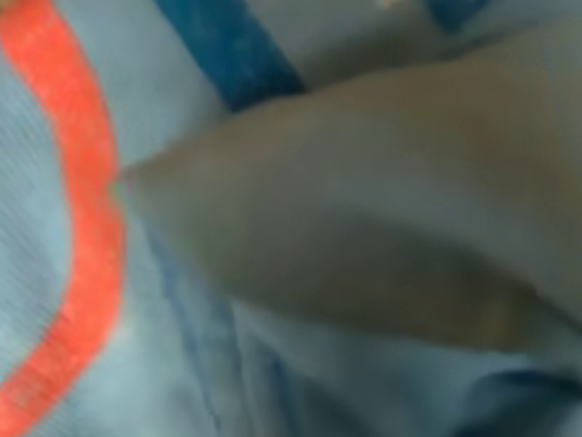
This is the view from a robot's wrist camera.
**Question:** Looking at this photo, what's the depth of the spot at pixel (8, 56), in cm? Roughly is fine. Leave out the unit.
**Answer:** 9

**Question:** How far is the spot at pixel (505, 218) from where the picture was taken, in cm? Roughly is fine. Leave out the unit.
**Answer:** 8

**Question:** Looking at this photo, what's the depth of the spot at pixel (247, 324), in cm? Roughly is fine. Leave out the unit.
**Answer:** 9

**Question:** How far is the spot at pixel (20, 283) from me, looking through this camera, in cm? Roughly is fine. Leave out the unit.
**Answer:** 10

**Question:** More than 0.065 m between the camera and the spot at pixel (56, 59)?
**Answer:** yes

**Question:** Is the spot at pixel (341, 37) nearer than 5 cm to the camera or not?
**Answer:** no

